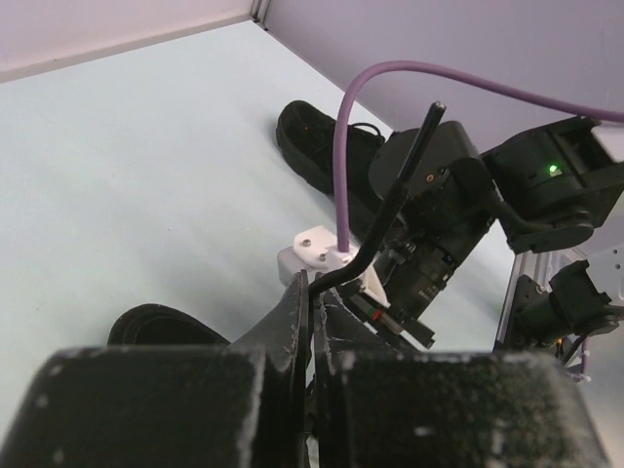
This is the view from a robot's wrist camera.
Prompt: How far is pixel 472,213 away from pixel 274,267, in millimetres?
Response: Looks like 256 mm.

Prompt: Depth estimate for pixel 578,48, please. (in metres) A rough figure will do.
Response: 0.61 m from the camera.

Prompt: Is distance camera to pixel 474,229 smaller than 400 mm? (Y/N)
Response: Y

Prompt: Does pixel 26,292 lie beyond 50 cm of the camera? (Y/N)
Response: N

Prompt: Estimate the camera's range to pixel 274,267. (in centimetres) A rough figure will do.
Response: The depth is 47 cm.

